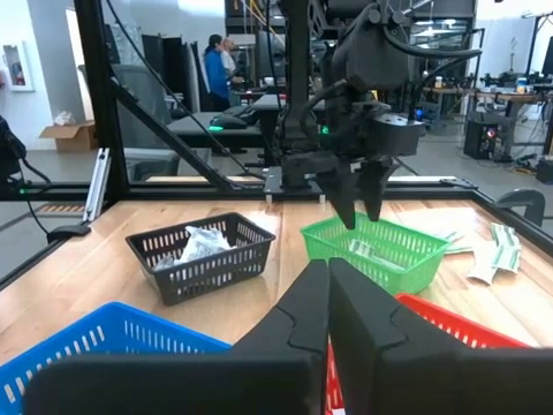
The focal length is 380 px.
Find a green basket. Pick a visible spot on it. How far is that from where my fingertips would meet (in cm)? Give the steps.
Where the fingertips would meet: at (332, 273), depth ≈ 10.9 cm
Green basket: at (414, 249), depth ≈ 47.7 cm
Forward = object depth - fingertip depth = 47.7 - 10.9 = 36.8 cm
Right of the fingertips ≈ 14.0 cm
Down from the fingertips ≈ 3.3 cm
Distance = √(forward² + right² + down²) = √(36.8² + 14.0² + 3.3²) = 39.5 cm
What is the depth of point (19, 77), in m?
3.576
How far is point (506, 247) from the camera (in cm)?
55.0
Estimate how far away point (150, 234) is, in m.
0.477
